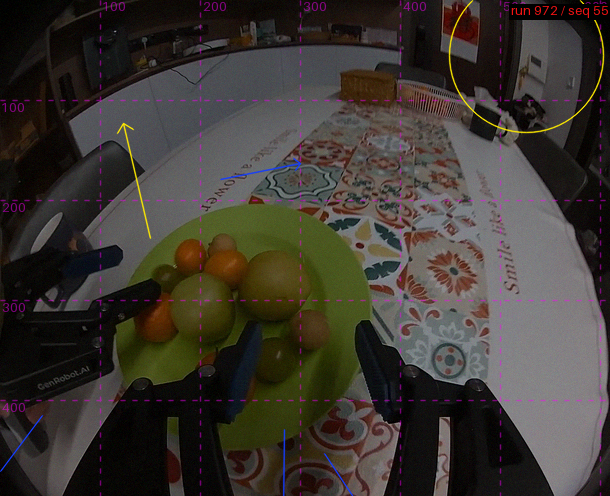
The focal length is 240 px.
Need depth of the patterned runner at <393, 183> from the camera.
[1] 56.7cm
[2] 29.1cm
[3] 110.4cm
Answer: 2
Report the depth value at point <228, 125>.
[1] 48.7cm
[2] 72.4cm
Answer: 1
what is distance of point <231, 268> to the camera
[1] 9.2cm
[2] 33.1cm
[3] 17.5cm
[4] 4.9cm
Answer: 3
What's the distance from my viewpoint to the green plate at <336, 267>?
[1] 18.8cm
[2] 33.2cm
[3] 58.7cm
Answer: 1
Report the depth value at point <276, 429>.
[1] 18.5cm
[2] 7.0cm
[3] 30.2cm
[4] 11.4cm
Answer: 4
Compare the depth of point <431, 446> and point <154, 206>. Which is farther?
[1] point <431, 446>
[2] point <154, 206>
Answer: 2
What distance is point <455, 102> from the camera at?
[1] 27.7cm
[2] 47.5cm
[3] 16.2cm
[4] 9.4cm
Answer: 2
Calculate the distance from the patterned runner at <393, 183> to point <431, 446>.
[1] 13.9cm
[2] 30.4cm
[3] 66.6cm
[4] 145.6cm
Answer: 2
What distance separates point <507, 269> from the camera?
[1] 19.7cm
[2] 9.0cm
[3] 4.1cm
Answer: 1
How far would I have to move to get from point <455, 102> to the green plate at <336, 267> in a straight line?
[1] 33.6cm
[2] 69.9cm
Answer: 2
